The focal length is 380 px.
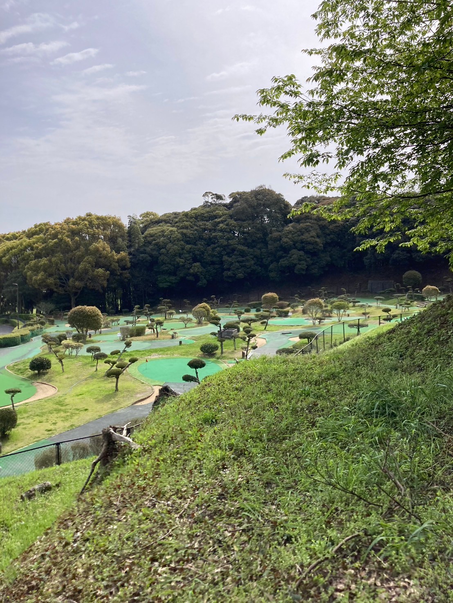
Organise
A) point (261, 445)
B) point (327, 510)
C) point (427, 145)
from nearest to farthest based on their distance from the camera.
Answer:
point (327, 510)
point (261, 445)
point (427, 145)

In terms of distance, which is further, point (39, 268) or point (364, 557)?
point (39, 268)

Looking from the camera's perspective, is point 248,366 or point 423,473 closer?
point 423,473

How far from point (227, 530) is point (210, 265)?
45.1 meters

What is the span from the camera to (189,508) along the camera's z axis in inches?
155

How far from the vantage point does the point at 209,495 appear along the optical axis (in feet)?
13.2

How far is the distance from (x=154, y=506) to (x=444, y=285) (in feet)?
133

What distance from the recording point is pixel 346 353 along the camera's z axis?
26.8ft

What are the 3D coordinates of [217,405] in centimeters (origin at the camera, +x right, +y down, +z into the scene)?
(-15, 183, 665)

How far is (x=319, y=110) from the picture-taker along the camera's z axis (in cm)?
652

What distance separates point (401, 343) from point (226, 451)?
4.52m

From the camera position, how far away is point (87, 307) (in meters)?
27.2

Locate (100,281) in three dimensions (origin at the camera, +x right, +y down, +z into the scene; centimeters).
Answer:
(-1425, -222, 4278)

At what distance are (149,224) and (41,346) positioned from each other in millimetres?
29555

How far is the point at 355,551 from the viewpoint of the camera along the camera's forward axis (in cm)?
281

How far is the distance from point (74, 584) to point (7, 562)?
5.45 feet

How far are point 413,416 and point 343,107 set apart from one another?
5.04 m

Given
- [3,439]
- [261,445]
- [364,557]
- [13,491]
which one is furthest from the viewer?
[3,439]

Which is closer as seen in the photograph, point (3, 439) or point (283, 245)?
point (3, 439)

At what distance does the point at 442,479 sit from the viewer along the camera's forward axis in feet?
11.1

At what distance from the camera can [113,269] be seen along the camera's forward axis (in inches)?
1761

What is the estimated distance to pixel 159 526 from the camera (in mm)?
3816

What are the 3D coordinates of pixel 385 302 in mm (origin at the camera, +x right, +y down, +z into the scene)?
(14995, 116, 35750)
